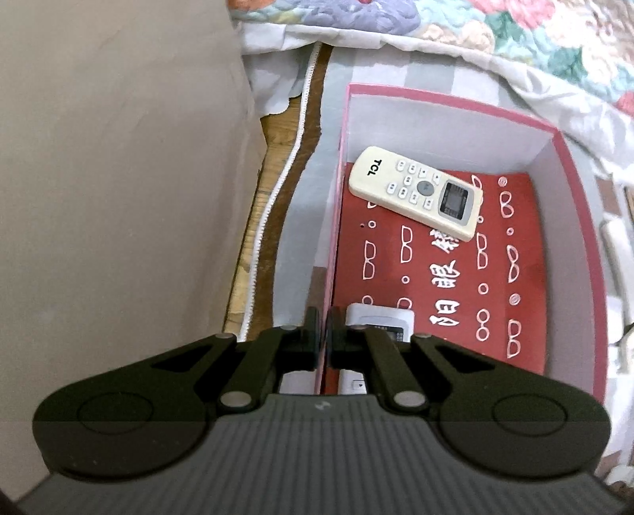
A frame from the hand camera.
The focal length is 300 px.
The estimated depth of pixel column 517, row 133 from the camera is 21 centimetres.
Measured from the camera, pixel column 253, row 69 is 28 centimetres away.
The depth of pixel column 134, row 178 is 12 centimetres.
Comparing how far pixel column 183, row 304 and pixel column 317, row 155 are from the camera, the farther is pixel column 317, row 155.
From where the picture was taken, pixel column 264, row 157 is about 32 centimetres away.
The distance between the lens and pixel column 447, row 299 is 23 centimetres.
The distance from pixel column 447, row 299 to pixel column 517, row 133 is 16 centimetres.
